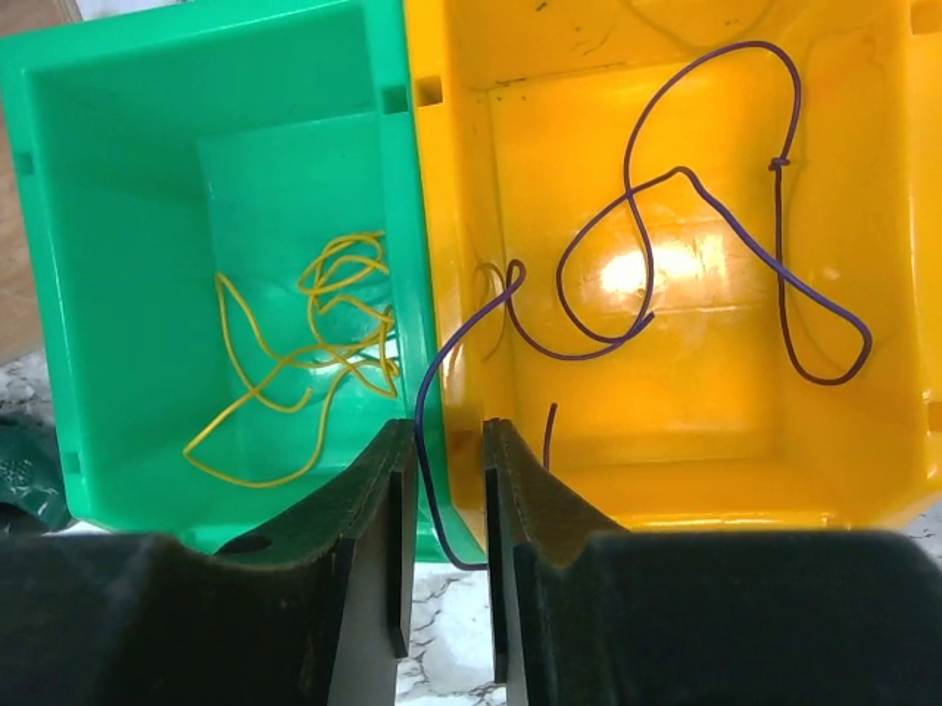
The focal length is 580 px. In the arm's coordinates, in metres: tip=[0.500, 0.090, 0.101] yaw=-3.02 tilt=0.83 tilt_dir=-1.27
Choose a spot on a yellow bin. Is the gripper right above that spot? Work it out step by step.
Yellow bin: at (883, 486)
Where the gripper would land: (451, 432)
Gap right in the image ≈ 0.110 m
Gap up in the image ≈ -0.015 m
Image right, in the arm's axes = (cos(yaw), sin(yaw)) = (cos(-3.02), sin(-3.02)) = (-0.993, -0.121)
Image up, in the arm's axes = (-sin(yaw), cos(yaw)) = (0.121, -0.993)
Move = gap right × image right + gap up × image up = 0.110 × (-0.993, -0.121) + (-0.015) × (0.121, -0.993) = (-0.111, 0.002) m
Goal = tip + move = (0.500, 0.090) + (-0.111, 0.002) = (0.389, 0.092) m
Distance to move = √((-0.111)² + 0.002²) = 0.111 m
Lined up (within 0.02 m)? 0.111 ≥ 0.02, so no
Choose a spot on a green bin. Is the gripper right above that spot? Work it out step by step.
Green bin: at (89, 293)
Where the gripper would land: (451, 432)
Gap right in the image ≈ -0.120 m
Gap up in the image ≈ 0.039 m
Image right, in the arm's axes = (cos(yaw), sin(yaw)) = (cos(-3.02), sin(-3.02)) = (-0.993, -0.121)
Image up, in the arm's axes = (-sin(yaw), cos(yaw)) = (0.121, -0.993)
Move = gap right × image right + gap up × image up = -0.120 × (-0.993, -0.121) + 0.039 × (0.121, -0.993) = (0.124, -0.024) m
Goal = tip + move = (0.500, 0.090) + (0.124, -0.024) = (0.624, 0.066) m
Distance to move = √(0.124² + (-0.024)²) = 0.126 m
Lined up (within 0.02 m)? 0.126 ≥ 0.02, so no
